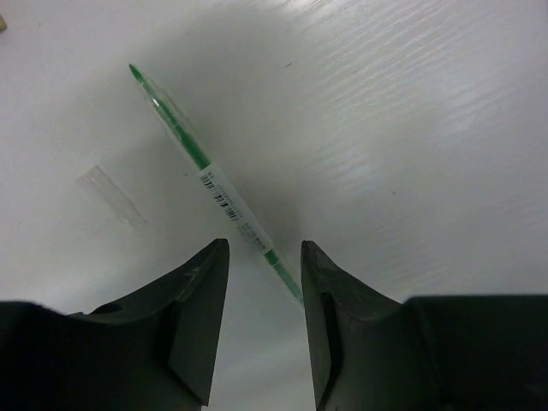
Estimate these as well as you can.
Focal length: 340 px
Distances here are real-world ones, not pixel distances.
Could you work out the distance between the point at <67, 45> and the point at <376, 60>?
11.7 cm
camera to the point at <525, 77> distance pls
13.5 cm
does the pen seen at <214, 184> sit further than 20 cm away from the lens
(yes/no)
no
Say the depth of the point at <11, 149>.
13.9 cm
